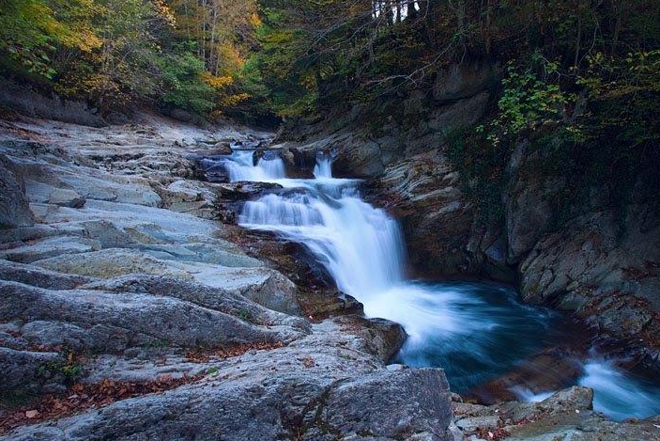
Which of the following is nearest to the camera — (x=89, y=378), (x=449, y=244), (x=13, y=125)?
(x=89, y=378)

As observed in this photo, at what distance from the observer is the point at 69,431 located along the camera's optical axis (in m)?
3.79

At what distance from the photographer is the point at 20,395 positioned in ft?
14.2

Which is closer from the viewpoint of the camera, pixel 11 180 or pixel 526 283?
pixel 11 180

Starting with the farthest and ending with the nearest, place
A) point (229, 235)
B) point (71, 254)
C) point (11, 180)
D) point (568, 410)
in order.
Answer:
point (229, 235), point (11, 180), point (71, 254), point (568, 410)

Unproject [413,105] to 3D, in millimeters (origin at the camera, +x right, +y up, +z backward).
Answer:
(3317, 4446, -16638)

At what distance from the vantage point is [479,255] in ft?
42.9

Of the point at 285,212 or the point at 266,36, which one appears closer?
the point at 285,212

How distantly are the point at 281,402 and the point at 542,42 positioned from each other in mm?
13256

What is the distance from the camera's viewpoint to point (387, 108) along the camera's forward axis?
57.3ft

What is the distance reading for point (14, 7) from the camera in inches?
377

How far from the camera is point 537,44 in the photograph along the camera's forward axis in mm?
12641

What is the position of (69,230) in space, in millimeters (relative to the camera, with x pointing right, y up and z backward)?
(-4672, -203, -8530)

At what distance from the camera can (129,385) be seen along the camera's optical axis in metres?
4.59

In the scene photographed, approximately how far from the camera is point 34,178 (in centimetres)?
1162

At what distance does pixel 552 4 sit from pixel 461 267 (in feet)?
26.0

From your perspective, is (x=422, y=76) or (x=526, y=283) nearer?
(x=526, y=283)

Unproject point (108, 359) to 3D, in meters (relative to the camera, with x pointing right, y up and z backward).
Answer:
(-2.35, -1.50, -4.94)

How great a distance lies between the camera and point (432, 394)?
4.66 metres

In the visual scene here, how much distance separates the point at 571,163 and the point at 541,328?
4.69 m

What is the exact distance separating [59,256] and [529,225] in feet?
35.7

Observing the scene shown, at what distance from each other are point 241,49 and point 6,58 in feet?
57.4

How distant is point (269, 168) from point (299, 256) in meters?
8.83
